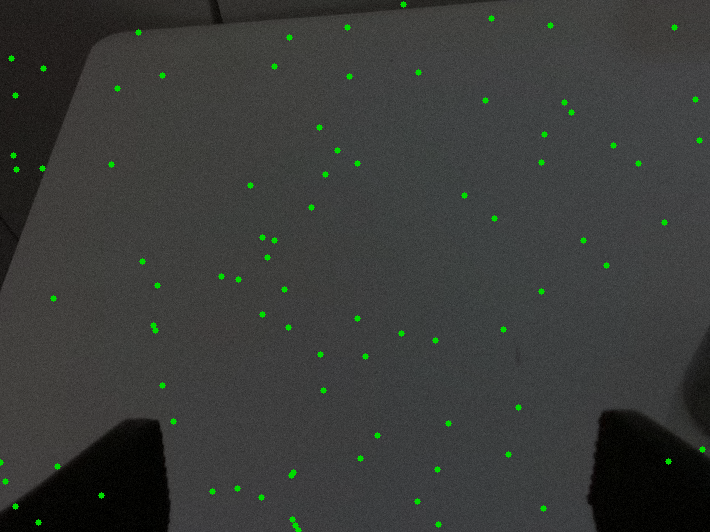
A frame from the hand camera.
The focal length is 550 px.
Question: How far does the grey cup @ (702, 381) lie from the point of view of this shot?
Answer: 0.315 metres.

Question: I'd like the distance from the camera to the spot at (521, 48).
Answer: 0.578 metres.

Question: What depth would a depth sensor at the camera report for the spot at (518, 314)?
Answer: 0.388 metres.

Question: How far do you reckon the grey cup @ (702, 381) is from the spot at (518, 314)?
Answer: 0.112 metres.

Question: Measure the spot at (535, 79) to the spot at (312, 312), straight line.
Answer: 0.333 metres.

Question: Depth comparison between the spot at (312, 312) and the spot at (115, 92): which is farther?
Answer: The spot at (115, 92).

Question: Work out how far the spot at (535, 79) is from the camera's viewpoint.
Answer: 0.546 metres.

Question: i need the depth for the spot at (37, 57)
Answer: 0.719 metres.

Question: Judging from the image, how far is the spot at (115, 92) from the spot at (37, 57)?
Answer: 0.211 metres.

